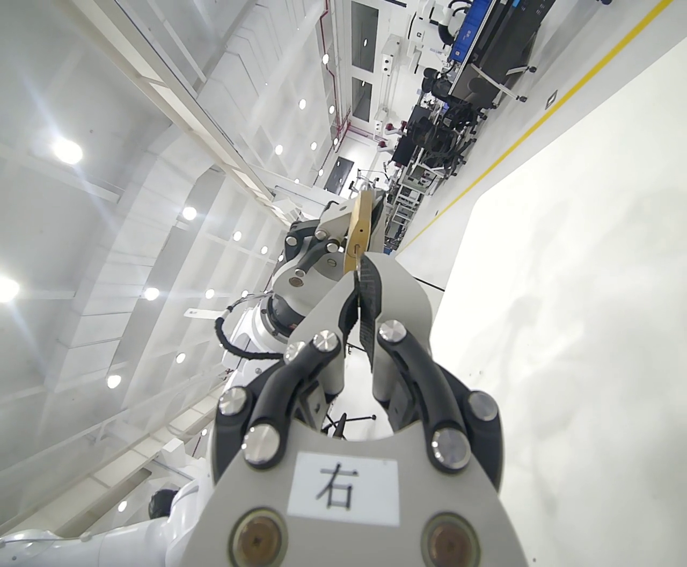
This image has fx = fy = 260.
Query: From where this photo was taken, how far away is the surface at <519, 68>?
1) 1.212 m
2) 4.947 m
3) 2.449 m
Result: 3
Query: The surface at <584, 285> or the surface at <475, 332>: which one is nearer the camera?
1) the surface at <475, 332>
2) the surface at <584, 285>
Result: 2
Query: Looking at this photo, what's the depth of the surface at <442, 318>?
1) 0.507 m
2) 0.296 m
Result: 1
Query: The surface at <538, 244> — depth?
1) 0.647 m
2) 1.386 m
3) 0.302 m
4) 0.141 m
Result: 3
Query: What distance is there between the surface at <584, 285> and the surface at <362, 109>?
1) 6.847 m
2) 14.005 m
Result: 1
